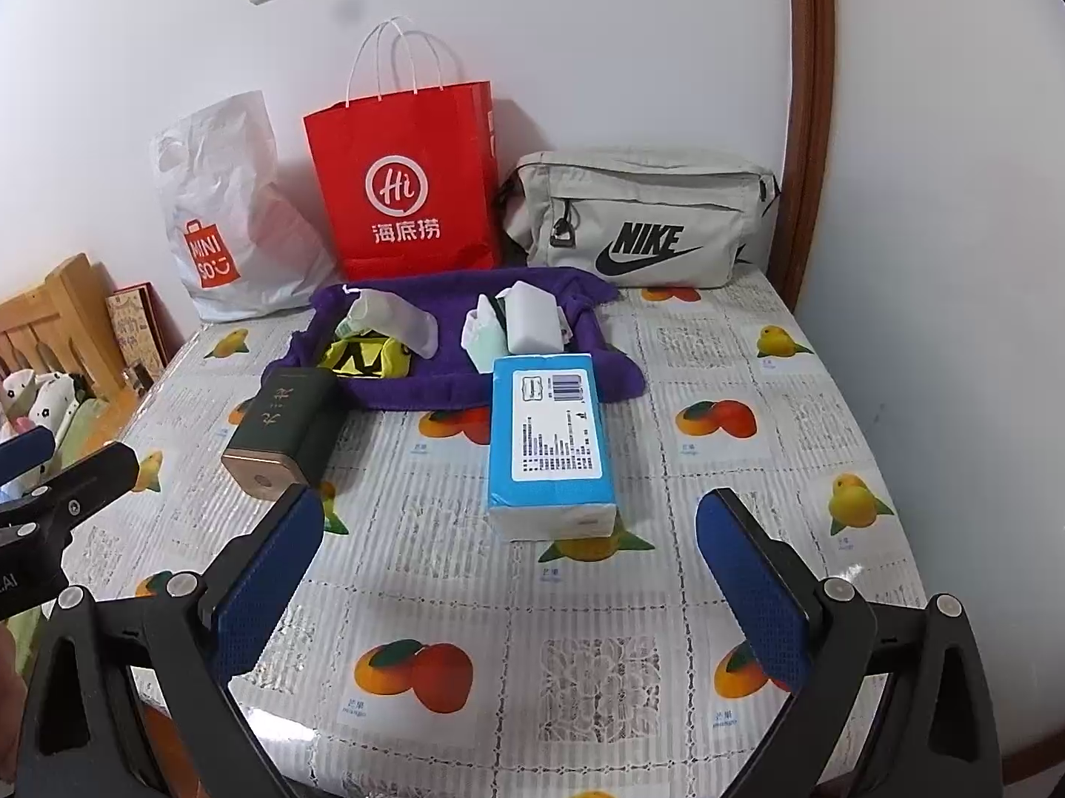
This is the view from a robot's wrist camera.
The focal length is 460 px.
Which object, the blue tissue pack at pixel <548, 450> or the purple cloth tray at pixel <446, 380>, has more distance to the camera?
the purple cloth tray
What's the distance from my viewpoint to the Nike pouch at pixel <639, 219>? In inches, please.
21.5 inches
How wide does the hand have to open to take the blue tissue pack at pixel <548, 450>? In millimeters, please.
87 millimeters
